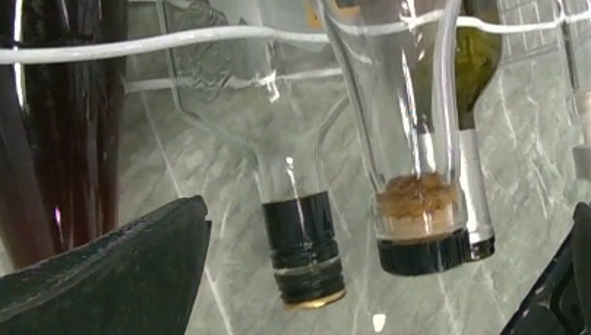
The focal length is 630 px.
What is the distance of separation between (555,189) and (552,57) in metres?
0.094

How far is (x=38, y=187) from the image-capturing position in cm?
24.2

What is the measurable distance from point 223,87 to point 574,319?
27.6 centimetres

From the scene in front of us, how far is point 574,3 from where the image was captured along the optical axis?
0.221 m

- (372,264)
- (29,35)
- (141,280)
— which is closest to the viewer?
(141,280)

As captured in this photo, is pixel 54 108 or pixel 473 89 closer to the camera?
pixel 54 108

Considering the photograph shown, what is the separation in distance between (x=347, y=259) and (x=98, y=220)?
14.0 centimetres

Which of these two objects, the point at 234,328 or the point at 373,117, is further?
the point at 234,328

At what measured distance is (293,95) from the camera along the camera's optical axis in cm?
33.2

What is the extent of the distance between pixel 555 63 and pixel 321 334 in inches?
9.88

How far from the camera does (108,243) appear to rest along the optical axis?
0.390 ft

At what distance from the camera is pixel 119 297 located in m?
0.113

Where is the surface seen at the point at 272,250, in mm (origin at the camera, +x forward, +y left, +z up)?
(279, 8, -36)

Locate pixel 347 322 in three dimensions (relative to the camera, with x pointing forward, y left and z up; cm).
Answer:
(34.3, -2.9, -8.3)

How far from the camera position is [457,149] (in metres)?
0.192

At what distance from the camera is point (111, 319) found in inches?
4.39

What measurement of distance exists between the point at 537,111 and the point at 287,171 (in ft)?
0.729

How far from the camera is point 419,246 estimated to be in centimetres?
18.4

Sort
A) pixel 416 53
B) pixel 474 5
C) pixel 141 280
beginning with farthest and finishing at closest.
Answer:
pixel 474 5
pixel 416 53
pixel 141 280

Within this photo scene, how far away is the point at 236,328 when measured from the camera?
318 millimetres

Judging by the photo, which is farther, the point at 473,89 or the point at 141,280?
the point at 473,89

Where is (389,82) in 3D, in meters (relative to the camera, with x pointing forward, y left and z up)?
(0.185, -0.028, 0.025)

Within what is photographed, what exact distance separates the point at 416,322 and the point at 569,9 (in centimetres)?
20.7
